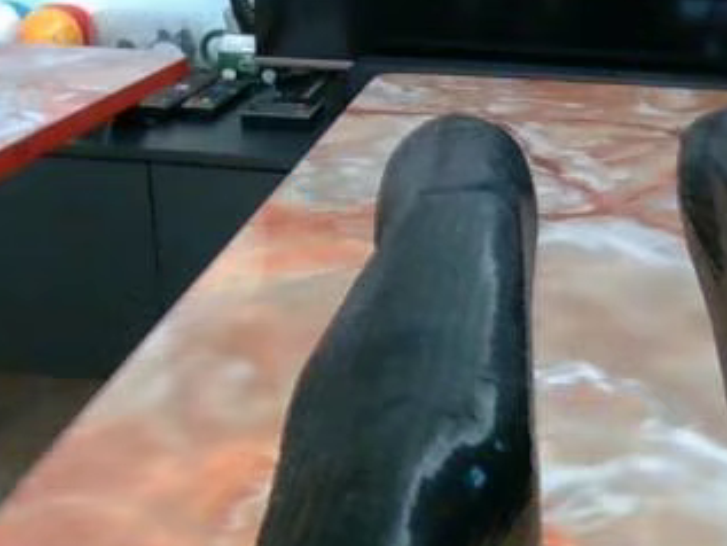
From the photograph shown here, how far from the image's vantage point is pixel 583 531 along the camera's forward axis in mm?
299

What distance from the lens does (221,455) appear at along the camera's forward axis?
347 millimetres

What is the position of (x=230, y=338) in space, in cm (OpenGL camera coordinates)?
(-5.7, -2.8, -42.2)

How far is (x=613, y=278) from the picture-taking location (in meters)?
0.475

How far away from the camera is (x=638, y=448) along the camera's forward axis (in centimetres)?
34.0

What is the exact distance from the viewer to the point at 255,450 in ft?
1.143

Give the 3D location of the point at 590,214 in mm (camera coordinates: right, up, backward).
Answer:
(141, 36, -559)

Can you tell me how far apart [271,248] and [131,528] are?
0.218m

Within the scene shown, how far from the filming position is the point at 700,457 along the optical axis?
0.333 metres

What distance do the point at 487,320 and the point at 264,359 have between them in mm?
346

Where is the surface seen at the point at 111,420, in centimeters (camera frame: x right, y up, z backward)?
(-9.3, -5.4, -36.8)

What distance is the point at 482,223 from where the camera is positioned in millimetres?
75

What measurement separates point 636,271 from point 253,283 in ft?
0.656

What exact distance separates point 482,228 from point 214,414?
1.013ft

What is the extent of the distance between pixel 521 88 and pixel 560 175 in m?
0.249

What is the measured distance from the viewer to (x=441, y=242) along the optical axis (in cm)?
7.2

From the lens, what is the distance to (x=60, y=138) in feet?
2.354
